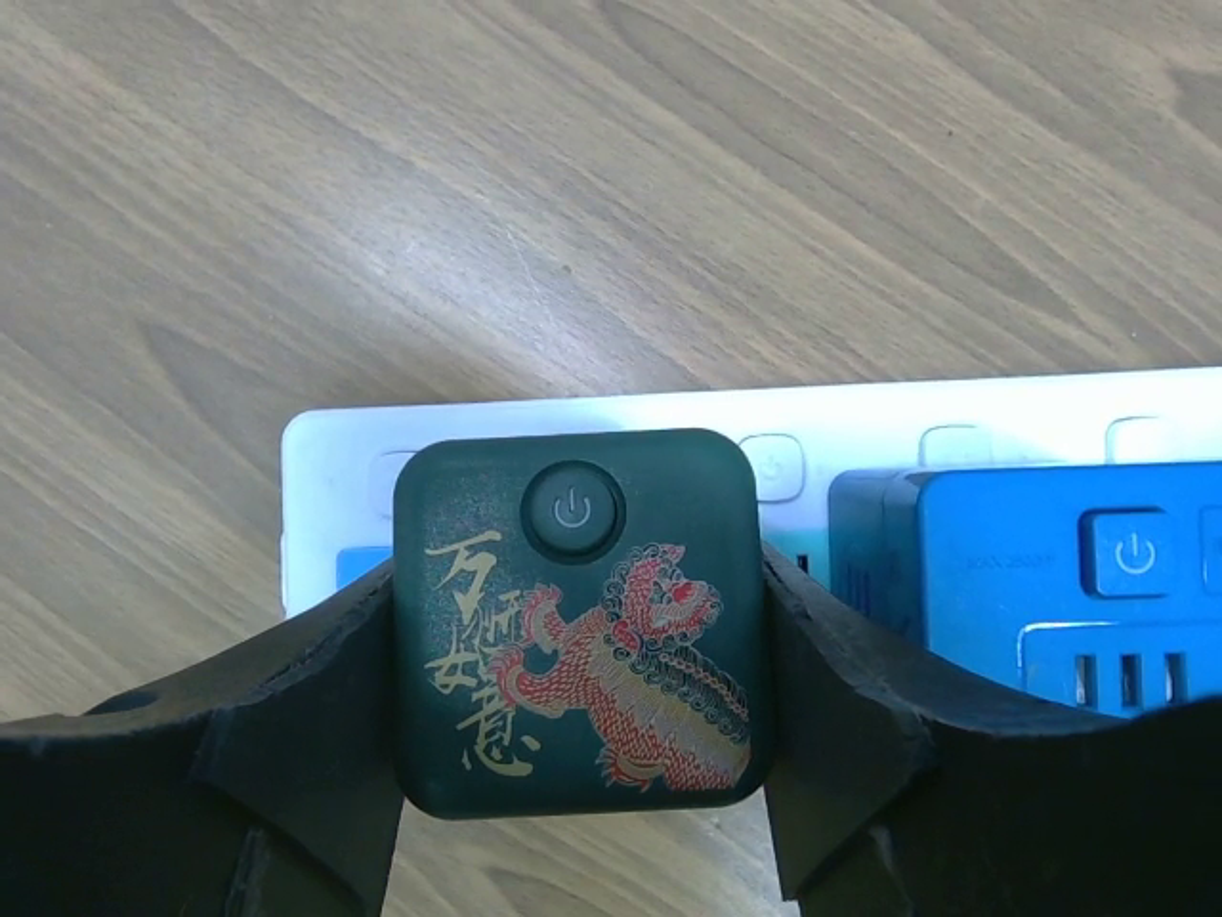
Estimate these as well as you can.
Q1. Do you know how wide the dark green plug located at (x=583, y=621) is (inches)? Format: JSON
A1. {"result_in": 2.0}

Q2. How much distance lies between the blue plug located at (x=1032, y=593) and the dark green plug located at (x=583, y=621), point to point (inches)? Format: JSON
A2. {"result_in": 2.8}

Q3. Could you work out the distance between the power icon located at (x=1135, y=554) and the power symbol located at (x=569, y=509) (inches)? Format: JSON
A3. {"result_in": 3.5}

